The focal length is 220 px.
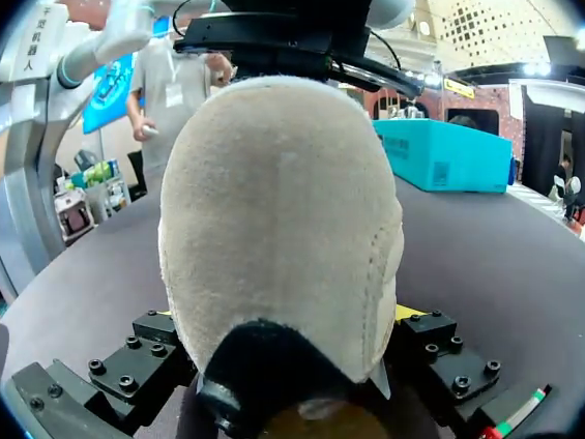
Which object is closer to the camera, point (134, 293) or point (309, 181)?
point (309, 181)

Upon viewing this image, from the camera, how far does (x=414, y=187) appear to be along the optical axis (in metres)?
0.391

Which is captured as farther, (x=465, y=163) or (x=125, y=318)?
(x=465, y=163)

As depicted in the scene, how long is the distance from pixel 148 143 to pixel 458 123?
1.590m

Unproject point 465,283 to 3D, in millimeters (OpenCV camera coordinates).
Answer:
(147, 53, 137)

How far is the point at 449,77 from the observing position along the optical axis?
11.930 feet

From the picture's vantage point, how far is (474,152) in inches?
12.82

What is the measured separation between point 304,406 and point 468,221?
0.323 meters

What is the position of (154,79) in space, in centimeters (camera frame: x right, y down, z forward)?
(-61.7, -63.1, 68.0)

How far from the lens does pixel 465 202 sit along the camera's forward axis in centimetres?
30.8

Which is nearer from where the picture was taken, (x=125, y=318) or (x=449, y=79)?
(x=125, y=318)

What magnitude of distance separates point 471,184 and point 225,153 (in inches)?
20.17

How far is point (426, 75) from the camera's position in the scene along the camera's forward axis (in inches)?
150.70

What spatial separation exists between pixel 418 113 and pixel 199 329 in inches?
204.47

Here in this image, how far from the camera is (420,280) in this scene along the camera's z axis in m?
0.152

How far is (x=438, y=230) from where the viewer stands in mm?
225

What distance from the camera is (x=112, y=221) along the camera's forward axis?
321 millimetres

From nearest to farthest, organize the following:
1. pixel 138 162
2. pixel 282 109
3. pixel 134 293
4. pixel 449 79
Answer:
pixel 282 109 → pixel 134 293 → pixel 138 162 → pixel 449 79

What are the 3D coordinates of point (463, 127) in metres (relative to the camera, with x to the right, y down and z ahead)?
(0.340, -0.186, 0.308)

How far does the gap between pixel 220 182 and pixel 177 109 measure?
3.272ft

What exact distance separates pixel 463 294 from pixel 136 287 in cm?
28.1

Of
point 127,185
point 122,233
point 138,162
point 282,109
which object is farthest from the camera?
point 127,185

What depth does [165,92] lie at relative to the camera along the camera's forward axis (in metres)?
0.724
